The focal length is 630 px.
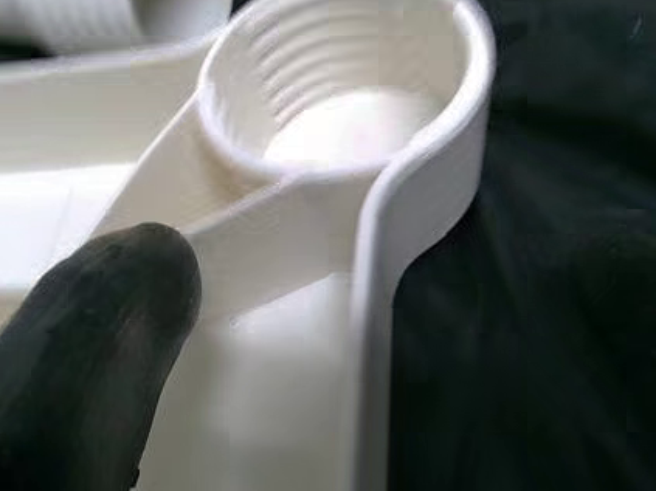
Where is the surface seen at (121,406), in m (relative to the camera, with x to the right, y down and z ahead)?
(-0.023, 0.018, 0.071)

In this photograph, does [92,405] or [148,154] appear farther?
[148,154]

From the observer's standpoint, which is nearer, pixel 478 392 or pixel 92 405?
pixel 92 405

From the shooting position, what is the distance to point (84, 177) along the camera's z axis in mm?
181

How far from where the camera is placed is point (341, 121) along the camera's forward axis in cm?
15.7

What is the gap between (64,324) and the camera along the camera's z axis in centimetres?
6.6

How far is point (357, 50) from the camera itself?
0.512 feet

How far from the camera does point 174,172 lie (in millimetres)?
145

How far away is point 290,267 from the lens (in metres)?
0.129

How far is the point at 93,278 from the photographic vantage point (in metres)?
0.074

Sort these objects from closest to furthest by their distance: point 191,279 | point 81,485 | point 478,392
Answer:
point 81,485, point 191,279, point 478,392

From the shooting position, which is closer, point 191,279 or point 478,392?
point 191,279

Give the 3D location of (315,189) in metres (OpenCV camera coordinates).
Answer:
(-0.002, -0.011, 0.118)

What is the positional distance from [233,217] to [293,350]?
3.1 centimetres

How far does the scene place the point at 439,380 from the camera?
136 mm

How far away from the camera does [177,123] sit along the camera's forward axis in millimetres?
144

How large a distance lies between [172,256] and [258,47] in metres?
0.079

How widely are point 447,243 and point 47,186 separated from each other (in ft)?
0.383

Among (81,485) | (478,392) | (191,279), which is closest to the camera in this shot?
(81,485)

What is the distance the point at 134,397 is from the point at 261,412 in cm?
5.3

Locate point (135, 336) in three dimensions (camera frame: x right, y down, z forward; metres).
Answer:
(-0.023, 0.011, 0.075)

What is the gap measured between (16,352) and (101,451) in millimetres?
14
